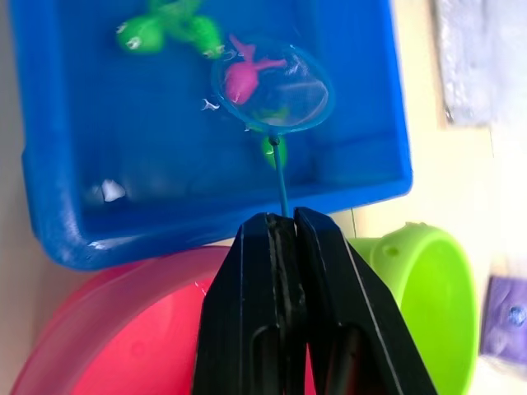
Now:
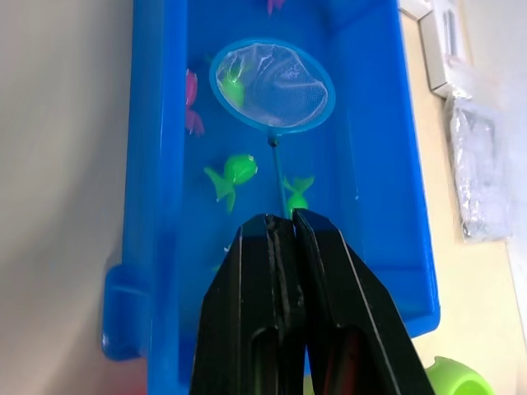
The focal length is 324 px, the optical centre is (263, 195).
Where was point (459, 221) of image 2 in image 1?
[442, 105]
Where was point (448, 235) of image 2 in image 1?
[430, 120]
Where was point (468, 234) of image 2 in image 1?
[451, 119]
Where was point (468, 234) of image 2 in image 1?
[451, 118]
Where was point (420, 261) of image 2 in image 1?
[392, 125]
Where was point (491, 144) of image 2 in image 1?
[481, 19]
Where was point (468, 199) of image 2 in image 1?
[452, 81]
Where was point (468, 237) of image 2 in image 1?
[451, 122]
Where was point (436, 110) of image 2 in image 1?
out of view
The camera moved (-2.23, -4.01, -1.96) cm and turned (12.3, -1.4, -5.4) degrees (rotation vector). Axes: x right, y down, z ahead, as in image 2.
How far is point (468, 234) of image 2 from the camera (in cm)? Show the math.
Match in image 1: (451, 118)
Lens distortion: small
With the camera's turn undone = (451, 118) rotated by (-12.3, 1.4, 5.4) degrees = (461, 206)
Disparity in y = 206 − 234 = -28 px
Pixels from centre = 206 − 195 = 11 px
Depth = (focal length × move down − pixels from centre × move ahead) ÷ disparity = (324 × (-4.01) − 11 × (-1.96)) ÷ (-28) = (-1299.24 − (-21.56)) ÷ (-28) = -1277.68 ÷ (-28) = 45.6 cm
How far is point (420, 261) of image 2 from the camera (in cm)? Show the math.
Match in image 1: (392, 125)
Lens distortion: small
With the camera's turn undone = (392, 125) rotated by (-12.3, 1.4, 5.4) degrees = (401, 208)
Disparity in y = 208 − 261 = -53 px
Pixels from centre = 208 − 195 = 13 px
Depth = (focal length × move down − pixels from centre × move ahead) ÷ disparity = (324 × (-4.01) − 13 × (-1.96)) ÷ (-53) = (-1299.24 − (-25.48)) ÷ (-53) = -1273.76 ÷ (-53) = 24.0 cm
